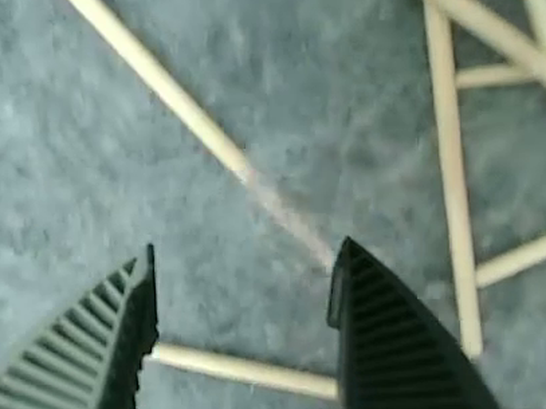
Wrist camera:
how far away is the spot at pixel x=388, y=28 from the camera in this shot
I'd say 15.4 cm.

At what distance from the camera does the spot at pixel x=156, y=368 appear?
Estimated at 18.8 cm.

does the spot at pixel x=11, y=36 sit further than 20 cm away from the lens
No.

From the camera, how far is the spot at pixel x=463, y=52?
About 15.7 cm.

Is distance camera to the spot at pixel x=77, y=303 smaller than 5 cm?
No.

